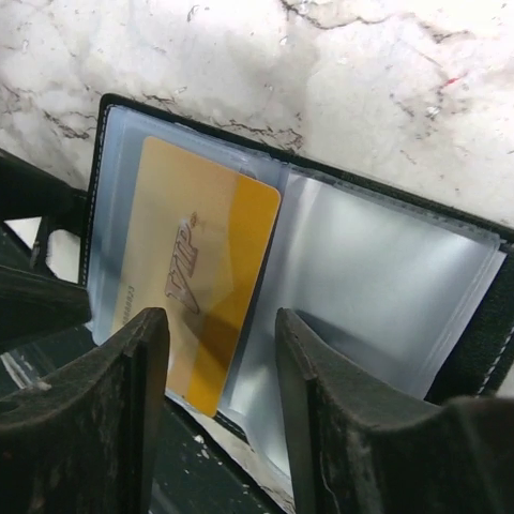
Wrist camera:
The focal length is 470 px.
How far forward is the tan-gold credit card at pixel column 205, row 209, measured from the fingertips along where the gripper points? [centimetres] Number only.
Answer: 3.2
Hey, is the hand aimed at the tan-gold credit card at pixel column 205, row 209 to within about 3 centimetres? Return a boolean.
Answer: True
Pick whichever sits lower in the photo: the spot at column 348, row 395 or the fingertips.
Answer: The spot at column 348, row 395
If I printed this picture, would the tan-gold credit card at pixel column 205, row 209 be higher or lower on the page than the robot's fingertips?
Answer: Higher
